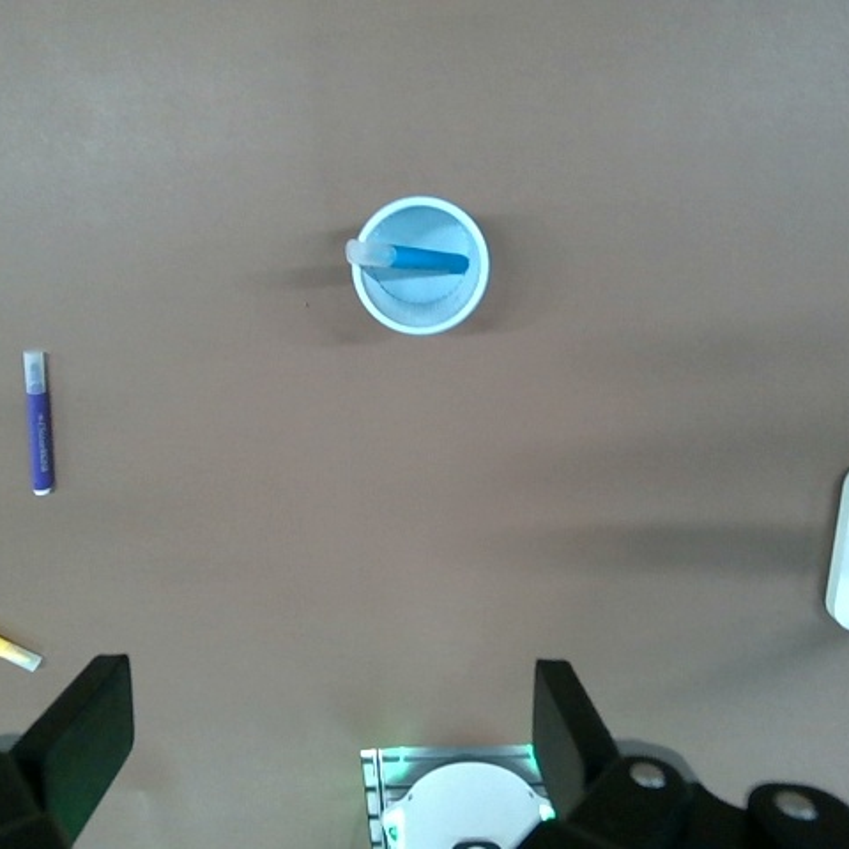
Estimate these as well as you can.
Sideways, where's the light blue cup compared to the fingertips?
Right 1.5 in

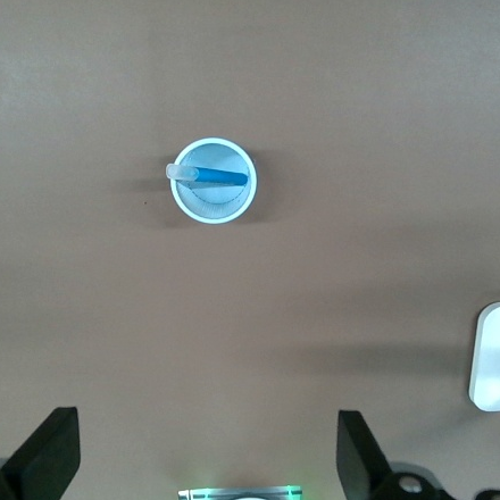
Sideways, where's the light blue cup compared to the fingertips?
Left 1.0 in

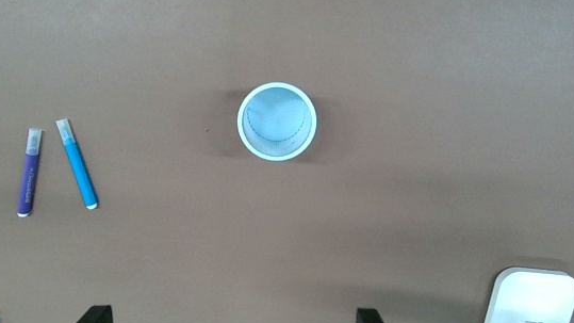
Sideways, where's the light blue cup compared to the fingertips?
Right 1.1 in

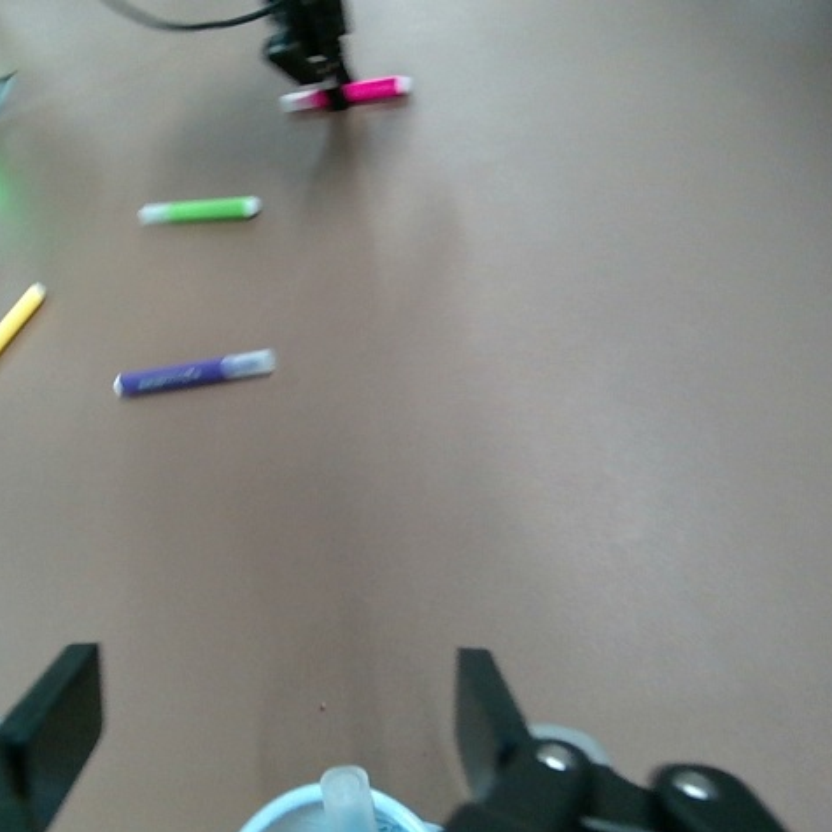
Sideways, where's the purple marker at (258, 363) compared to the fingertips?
Left 1.4 in

